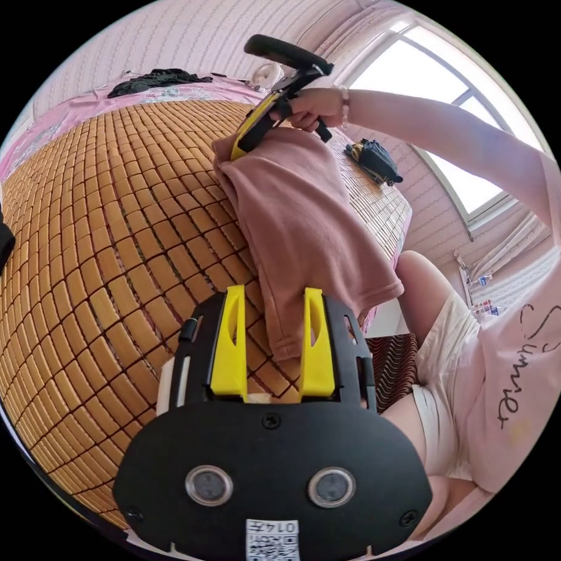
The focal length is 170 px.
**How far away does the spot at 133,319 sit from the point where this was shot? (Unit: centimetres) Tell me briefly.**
From the viewpoint of this photo, the spot at 133,319 is 14.5 cm away.

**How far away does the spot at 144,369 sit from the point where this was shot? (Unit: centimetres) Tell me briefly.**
From the viewpoint of this photo, the spot at 144,369 is 13.1 cm away.

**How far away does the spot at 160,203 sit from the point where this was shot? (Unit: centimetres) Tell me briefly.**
From the viewpoint of this photo, the spot at 160,203 is 20.9 cm away.

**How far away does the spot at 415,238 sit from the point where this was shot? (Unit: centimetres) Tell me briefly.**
From the viewpoint of this photo, the spot at 415,238 is 181.8 cm away.

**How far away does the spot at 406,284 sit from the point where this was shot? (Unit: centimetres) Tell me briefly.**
From the viewpoint of this photo, the spot at 406,284 is 55.3 cm away.

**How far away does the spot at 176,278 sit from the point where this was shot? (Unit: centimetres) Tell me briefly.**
From the viewpoint of this photo, the spot at 176,278 is 18.6 cm away.

